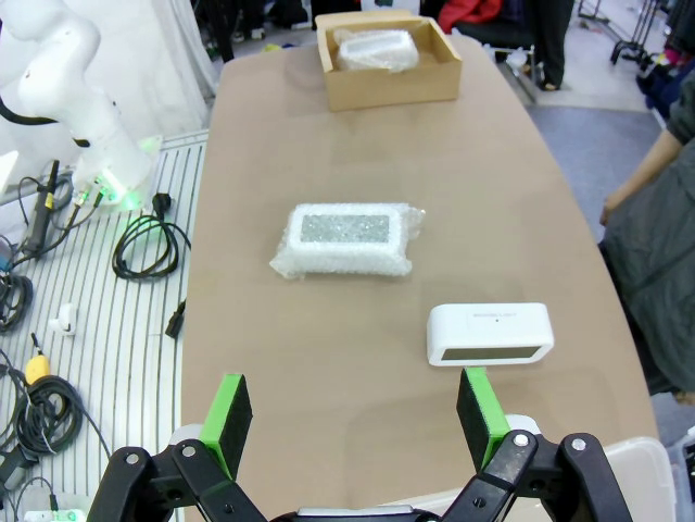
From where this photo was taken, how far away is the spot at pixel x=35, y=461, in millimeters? About 493 mm from the camera.
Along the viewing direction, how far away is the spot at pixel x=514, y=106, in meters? Estimated at 0.670 m.
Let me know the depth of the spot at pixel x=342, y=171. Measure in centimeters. Approximately 60.4 cm.
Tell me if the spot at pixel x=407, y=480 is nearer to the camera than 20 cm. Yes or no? No
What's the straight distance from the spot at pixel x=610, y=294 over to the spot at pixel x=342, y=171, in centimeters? That's roughly 44.2 cm.
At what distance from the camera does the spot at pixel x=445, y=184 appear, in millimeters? Its depth is about 577 mm.
